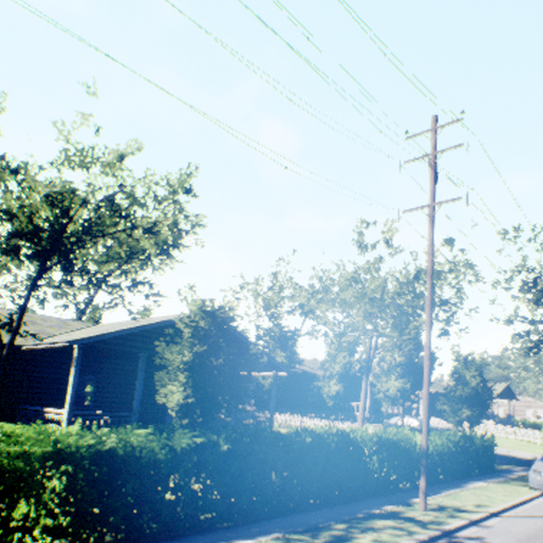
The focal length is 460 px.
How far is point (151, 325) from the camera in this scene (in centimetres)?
1947

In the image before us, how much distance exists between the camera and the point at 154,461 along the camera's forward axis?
29.0ft

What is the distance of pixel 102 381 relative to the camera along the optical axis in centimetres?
2340

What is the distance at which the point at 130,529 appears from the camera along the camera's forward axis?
8.47 m

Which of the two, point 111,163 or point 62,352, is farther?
point 62,352

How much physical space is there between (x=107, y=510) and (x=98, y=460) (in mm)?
865

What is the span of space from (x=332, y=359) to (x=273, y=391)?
8.73 metres

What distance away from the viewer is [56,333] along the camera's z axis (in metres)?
23.8

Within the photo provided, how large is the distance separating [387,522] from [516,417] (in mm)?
73921

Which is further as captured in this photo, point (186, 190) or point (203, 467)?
point (186, 190)

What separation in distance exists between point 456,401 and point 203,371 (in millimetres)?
15956

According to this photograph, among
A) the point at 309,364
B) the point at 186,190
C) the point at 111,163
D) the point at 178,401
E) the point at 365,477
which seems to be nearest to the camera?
the point at 111,163

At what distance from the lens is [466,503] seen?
1240cm

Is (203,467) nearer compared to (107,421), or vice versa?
(203,467)

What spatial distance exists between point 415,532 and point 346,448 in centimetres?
386

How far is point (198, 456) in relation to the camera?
32.7 feet

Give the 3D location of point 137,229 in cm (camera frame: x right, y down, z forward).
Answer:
(-330, -94, 1274)

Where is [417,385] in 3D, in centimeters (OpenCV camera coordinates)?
(965, 766, 2849)

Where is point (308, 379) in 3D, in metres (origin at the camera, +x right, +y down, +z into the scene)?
(3.72, 10.86, 43.86)

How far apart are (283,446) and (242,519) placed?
193 centimetres

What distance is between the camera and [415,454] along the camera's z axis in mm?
15337

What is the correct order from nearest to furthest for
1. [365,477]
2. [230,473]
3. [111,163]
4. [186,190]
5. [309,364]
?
[230,473]
[111,163]
[186,190]
[365,477]
[309,364]

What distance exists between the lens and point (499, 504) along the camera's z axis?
12312 mm
